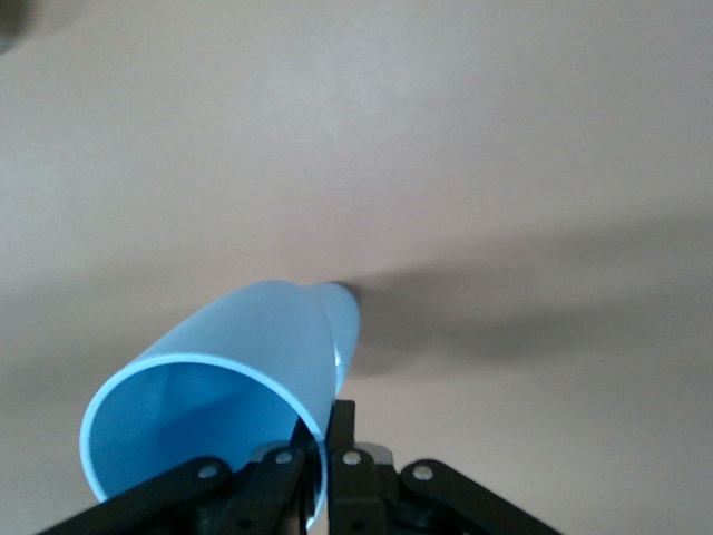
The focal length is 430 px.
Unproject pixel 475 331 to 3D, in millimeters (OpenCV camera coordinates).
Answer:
(97, 52, 361)

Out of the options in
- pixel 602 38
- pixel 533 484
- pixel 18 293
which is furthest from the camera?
pixel 18 293

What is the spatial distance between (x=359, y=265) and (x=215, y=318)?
0.733ft

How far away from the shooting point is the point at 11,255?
17.21 inches

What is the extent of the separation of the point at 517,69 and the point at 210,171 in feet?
0.842

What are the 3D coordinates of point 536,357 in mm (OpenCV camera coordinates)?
(147, 73, 357)

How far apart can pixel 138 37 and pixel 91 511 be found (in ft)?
1.234

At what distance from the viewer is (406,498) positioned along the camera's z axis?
10.6cm

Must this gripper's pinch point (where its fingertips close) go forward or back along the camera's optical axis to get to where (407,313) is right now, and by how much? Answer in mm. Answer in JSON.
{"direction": "forward", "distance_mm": 205}

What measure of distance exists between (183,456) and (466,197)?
0.260 m

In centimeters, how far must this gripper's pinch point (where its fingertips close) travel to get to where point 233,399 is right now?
6.0

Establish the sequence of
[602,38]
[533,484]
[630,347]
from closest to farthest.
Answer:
1. [602,38]
2. [630,347]
3. [533,484]

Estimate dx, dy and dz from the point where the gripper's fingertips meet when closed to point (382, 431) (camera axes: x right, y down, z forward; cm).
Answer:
(3.3, 9.3, 24.1)

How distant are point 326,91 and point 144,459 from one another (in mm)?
280

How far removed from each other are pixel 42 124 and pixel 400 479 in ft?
1.482

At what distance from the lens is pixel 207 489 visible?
0.340 feet

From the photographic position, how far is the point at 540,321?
0.348 metres

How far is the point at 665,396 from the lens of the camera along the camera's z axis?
0.345 meters

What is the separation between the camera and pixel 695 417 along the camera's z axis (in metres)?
0.345

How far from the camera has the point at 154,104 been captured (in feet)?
1.197

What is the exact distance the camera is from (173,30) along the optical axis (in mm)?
345

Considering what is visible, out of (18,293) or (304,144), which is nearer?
(304,144)

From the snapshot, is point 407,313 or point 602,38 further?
point 407,313

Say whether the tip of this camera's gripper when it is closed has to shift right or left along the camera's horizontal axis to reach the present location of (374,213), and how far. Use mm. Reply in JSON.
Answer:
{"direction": "right", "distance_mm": 23}

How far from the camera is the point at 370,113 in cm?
33.2

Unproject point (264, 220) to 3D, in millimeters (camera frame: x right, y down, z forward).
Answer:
(-82, -42, 372)
